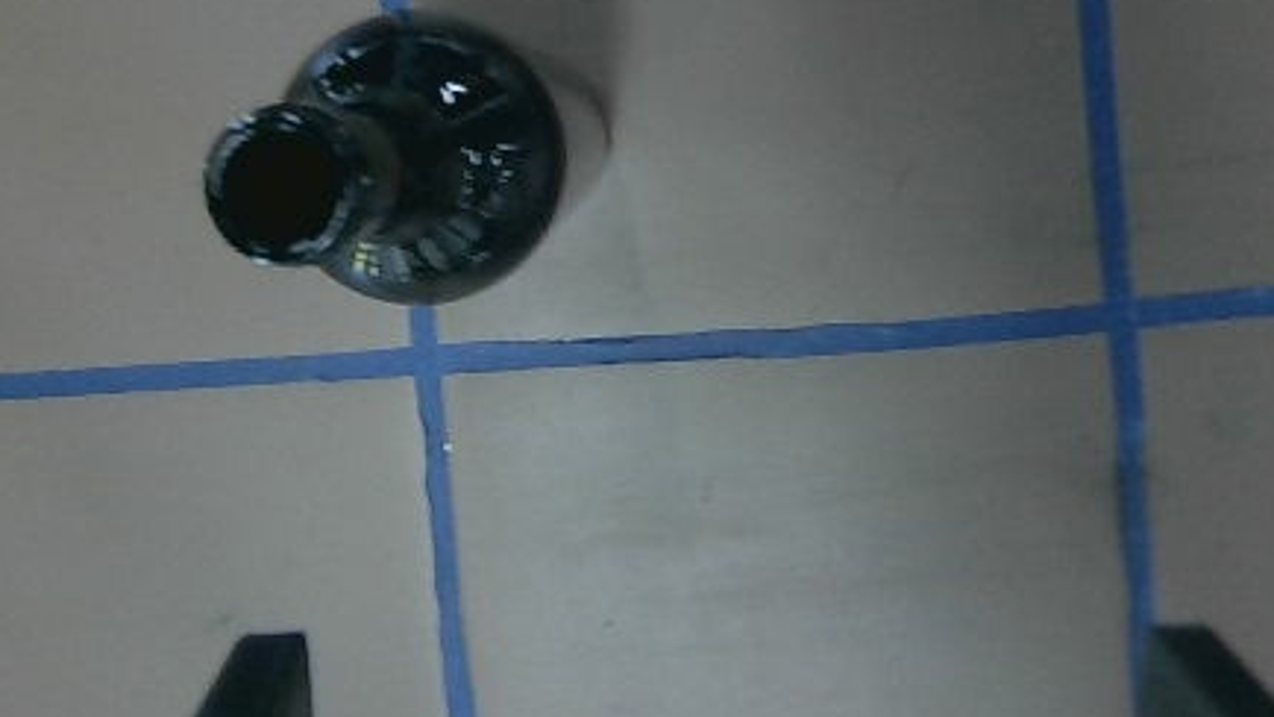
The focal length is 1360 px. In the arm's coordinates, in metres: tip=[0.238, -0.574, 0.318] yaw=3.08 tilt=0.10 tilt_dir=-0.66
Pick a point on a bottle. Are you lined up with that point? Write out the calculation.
Bottle: pixel (409, 160)
Where the gripper would land: (723, 292)
Gap right in the image: about -0.061 m
Gap up in the image: about 0.055 m
Image right, in the arm's axes = (cos(yaw), sin(yaw)) = (cos(3.08), sin(3.08)) = (-0.998, 0.062)
Image up, in the arm's axes = (-sin(yaw), cos(yaw)) = (-0.062, -0.998)
Move = gap right * image right + gap up * image up = -0.061 * (-0.998, 0.062) + 0.055 * (-0.062, -0.998) = (0.057, -0.059) m
New position = tip + move = (0.238, -0.574) + (0.057, -0.059) = (0.295, -0.633) m
Distance to move = sqrt(0.057^2 + (-0.059)^2) = 0.082 m
Lined up (within 0.02 m)? 0.082 >= 0.02, so no
